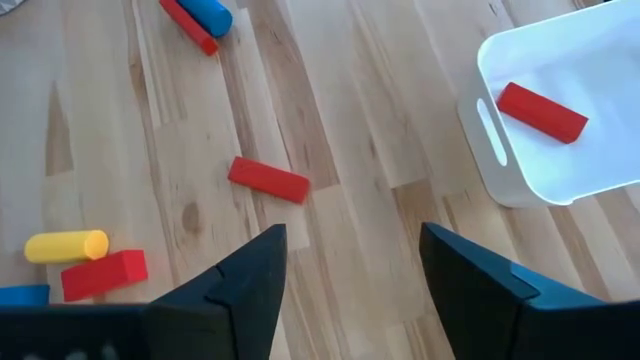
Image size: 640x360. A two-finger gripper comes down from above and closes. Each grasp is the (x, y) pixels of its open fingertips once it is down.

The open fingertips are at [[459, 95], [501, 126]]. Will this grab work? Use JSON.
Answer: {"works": false, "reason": "finger_hits_object"}

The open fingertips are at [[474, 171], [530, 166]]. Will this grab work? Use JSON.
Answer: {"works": true}

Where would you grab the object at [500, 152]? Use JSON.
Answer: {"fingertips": [[466, 147], [510, 134]]}

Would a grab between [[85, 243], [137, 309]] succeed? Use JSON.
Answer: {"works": false, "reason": "blocked"}

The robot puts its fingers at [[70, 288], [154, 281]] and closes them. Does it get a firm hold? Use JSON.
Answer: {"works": true}

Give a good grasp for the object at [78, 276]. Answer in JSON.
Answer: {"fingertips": [[96, 314], [125, 238]]}

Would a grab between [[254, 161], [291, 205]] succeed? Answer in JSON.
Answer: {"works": false, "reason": "too_narrow"}

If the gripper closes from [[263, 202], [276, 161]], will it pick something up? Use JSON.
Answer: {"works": true}

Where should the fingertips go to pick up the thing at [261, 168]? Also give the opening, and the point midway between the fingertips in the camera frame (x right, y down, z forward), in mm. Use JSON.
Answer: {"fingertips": [[261, 204], [278, 159]], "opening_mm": 47, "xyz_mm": [-55, 0, 321]}

